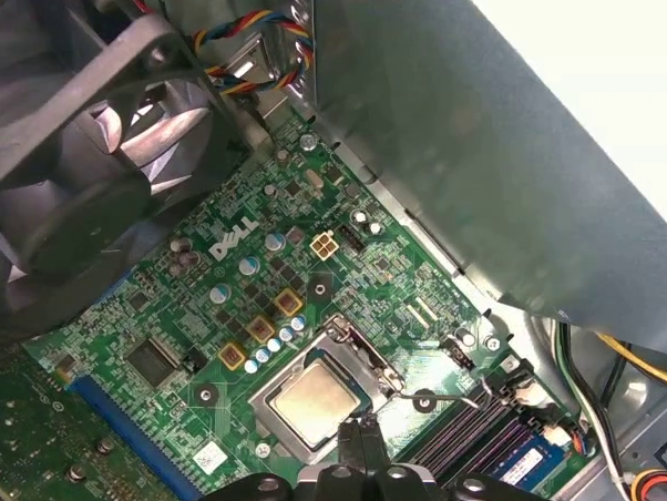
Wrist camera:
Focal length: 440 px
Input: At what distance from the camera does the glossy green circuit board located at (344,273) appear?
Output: ~213 millimeters
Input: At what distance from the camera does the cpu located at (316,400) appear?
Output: ~206 millimeters
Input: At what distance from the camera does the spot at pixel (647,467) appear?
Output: ~223 millimeters
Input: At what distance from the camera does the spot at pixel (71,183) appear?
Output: ~96 millimeters
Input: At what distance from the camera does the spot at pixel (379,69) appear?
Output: ~121 millimeters
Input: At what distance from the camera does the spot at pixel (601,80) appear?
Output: ~72 millimeters
